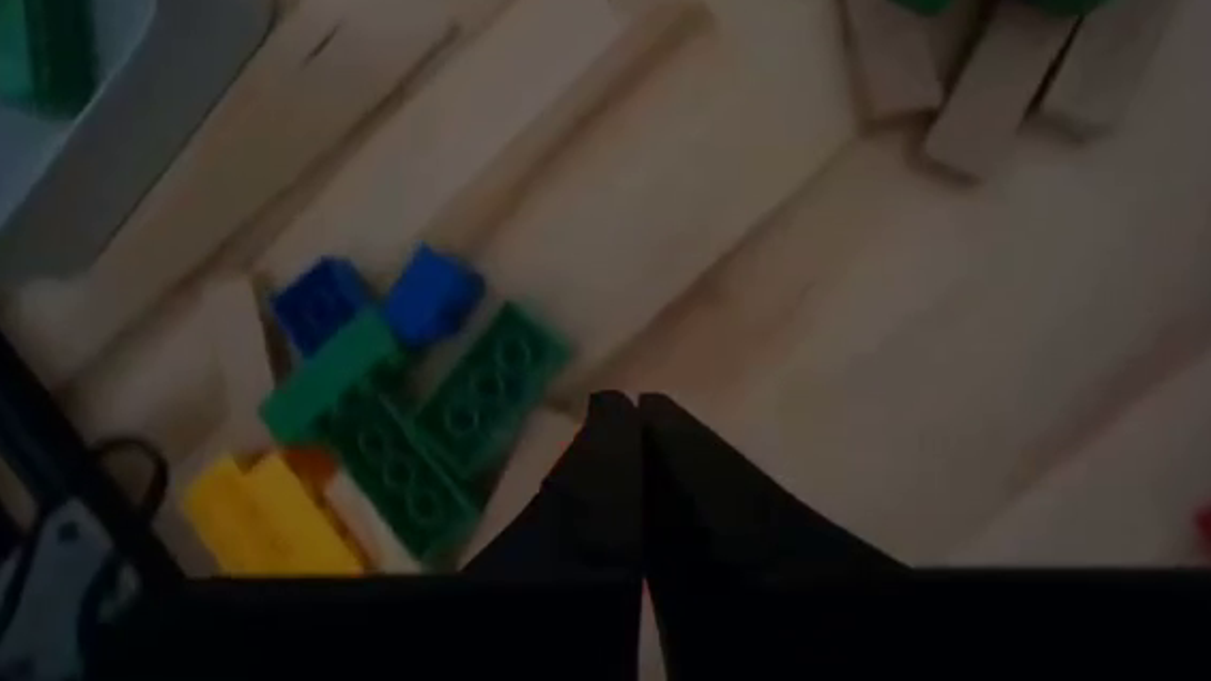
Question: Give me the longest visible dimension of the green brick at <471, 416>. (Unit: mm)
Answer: I'd put the green brick at <471, 416> at 65 mm.

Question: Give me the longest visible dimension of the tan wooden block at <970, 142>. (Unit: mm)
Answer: I'd put the tan wooden block at <970, 142> at 61 mm.

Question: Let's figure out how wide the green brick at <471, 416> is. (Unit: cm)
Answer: Somewhere near 3.4 cm.

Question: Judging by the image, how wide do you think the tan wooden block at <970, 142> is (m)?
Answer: That'd be about 0.024 m.

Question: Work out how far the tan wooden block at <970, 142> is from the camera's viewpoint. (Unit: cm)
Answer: I'd estimate 24.5 cm.

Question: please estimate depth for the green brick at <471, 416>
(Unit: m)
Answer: Its depth is about 0.269 m.

